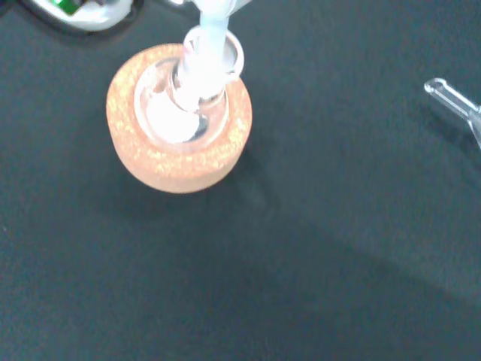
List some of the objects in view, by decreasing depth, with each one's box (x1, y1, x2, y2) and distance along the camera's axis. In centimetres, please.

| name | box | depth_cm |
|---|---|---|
| clear plastic utensil | [424, 78, 481, 148] | 30.8 |
| round cork stand | [106, 44, 252, 193] | 23.8 |

